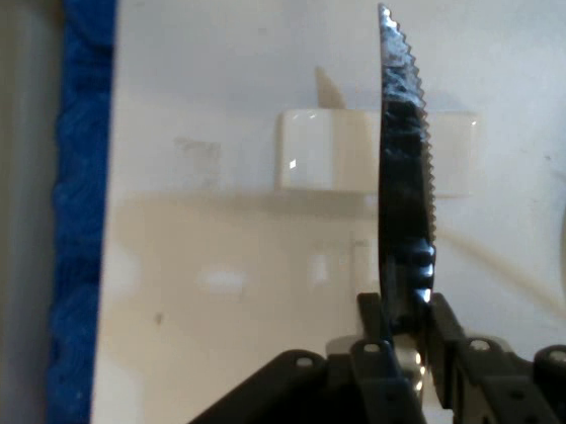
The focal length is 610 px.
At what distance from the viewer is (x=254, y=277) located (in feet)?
0.849

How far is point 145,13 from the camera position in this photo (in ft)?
0.826

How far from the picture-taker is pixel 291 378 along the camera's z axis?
0.418ft

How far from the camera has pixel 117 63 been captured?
25.5 centimetres

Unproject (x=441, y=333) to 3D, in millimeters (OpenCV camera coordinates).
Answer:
(39, 30, 149)

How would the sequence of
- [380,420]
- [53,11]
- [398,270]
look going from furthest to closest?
[53,11] > [398,270] > [380,420]

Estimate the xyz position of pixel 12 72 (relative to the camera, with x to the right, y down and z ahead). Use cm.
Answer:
(-23.9, -12.4, 55.2)

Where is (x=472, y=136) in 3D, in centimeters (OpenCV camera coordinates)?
(7.0, -2.8, 22.8)

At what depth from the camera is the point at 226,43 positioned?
0.249 metres

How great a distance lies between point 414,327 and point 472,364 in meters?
0.042

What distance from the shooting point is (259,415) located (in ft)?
0.377

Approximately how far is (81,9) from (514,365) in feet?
1.405

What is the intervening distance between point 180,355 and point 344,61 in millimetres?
142

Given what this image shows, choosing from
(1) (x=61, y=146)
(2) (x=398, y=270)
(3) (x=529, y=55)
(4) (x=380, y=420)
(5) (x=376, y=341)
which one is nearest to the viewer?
(4) (x=380, y=420)

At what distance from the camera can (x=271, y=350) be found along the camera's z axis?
0.261m

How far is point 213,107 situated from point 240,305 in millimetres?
84

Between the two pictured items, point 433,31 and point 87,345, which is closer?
point 433,31

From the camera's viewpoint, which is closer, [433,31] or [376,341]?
[376,341]

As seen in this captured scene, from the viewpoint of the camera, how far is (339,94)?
0.246 metres

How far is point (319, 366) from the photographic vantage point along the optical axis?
13.3 centimetres

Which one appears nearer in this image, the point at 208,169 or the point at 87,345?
the point at 208,169

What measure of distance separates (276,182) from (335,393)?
13.2 cm

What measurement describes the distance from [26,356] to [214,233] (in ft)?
1.305
